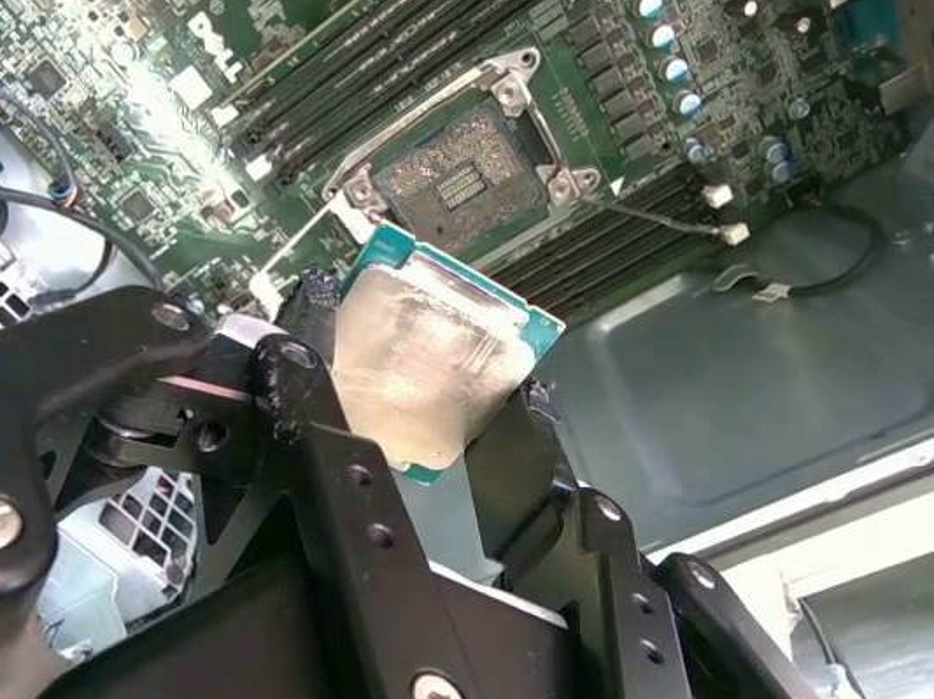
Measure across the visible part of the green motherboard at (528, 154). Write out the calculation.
Physical size ~ 34.2 cm
Opposite edges: (72, 154), (892, 154)
Size in the image = 892 - 72 = 820 px
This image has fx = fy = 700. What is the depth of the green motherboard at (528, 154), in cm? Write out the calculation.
Distance = focal length * physical size / size in the image = 700 * 34.2 / 820 = 29.2 cm
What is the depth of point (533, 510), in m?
0.127
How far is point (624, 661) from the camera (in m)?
0.081
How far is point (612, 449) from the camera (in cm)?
27.0
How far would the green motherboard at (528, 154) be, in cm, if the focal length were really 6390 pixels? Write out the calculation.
Distance = focal length * physical size / size in the image = 6390 * 34.2 / 820 = 266.5 cm
